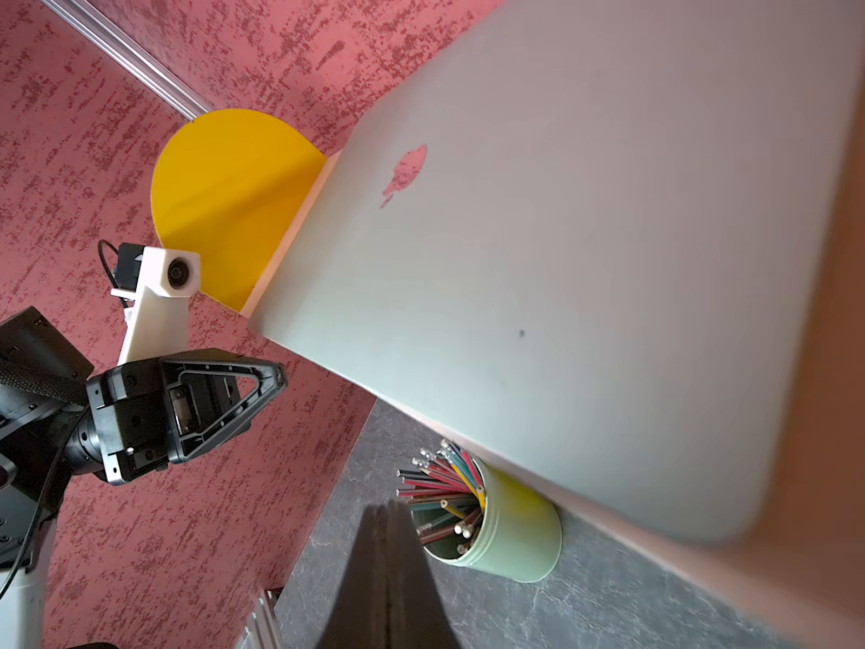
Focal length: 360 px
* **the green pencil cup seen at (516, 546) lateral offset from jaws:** 14.2 centimetres to the right.
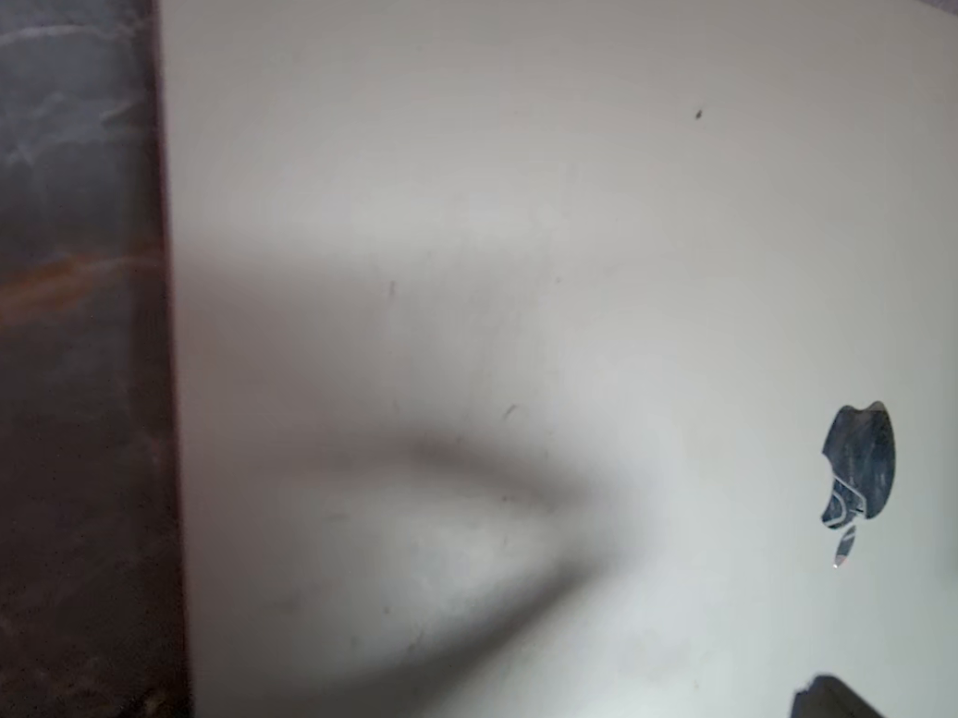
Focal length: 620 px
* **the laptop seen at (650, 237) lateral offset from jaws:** 2.9 centimetres to the right.
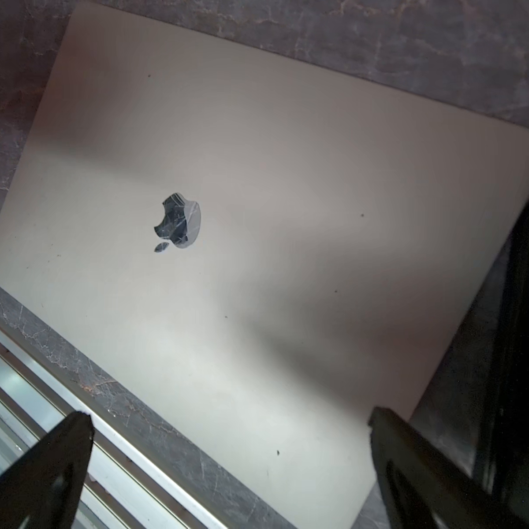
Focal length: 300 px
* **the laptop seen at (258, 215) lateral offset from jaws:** 1.8 centimetres to the right.
